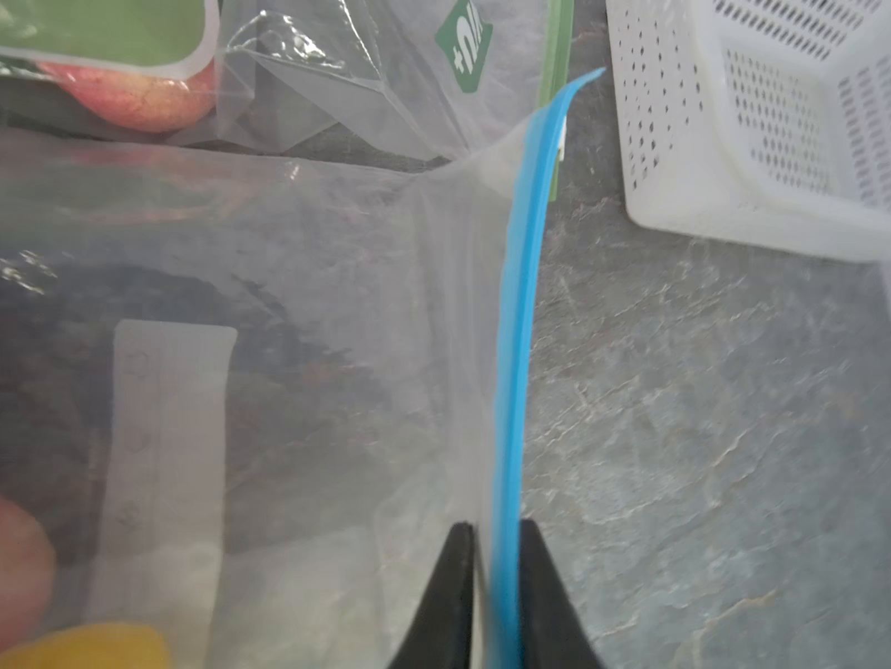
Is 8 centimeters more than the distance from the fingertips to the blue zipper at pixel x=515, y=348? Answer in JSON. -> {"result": true}
